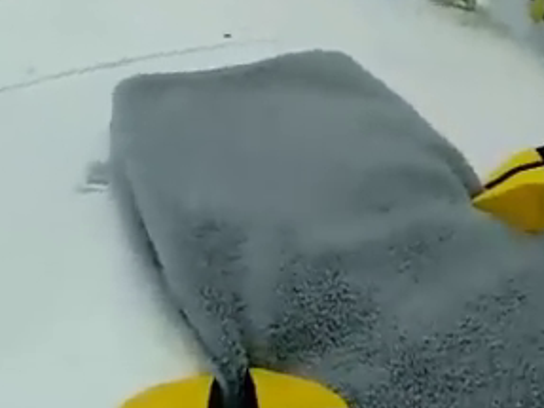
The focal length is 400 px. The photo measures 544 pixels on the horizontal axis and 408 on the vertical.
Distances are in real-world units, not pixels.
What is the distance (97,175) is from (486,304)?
19.7 cm

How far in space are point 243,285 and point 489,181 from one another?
14.9 cm

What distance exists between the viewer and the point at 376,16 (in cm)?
50.5

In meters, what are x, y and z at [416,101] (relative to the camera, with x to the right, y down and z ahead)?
(0.116, -0.081, 0.300)

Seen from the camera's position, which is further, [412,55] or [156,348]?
[412,55]

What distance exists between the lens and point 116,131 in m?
0.202

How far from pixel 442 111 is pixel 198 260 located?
0.792 ft

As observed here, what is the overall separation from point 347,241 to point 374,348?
4.3 centimetres

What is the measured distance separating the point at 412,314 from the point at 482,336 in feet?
0.090

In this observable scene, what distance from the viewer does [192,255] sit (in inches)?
5.58

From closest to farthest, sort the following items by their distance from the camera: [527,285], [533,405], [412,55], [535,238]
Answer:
[533,405], [527,285], [535,238], [412,55]

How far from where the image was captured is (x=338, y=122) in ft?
0.698

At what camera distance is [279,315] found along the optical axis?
0.416 feet

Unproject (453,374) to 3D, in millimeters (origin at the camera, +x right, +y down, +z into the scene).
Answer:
(58, 54, 110)

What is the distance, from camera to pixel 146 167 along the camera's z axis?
0.176 meters

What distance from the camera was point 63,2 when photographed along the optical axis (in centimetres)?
53.9

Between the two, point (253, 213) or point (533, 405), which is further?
point (253, 213)

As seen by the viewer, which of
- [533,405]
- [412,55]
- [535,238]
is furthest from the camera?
[412,55]

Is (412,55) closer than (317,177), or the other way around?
(317,177)

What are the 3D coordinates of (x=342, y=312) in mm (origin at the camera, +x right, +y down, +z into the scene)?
(23, 35, 128)

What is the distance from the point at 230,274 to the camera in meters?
0.137

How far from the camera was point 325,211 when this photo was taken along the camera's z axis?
16.0cm

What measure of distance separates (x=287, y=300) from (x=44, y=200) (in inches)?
5.57
